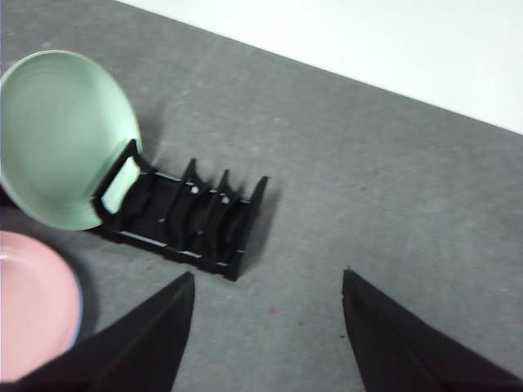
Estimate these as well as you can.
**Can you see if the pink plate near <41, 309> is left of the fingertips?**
Yes.

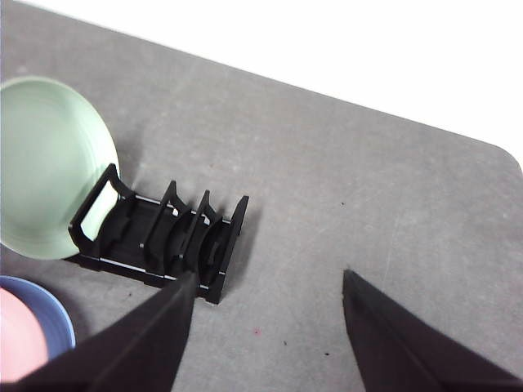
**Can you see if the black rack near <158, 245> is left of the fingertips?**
Yes.

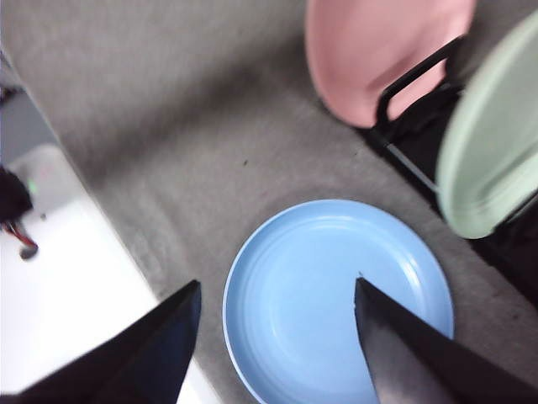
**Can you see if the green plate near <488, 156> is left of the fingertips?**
No.

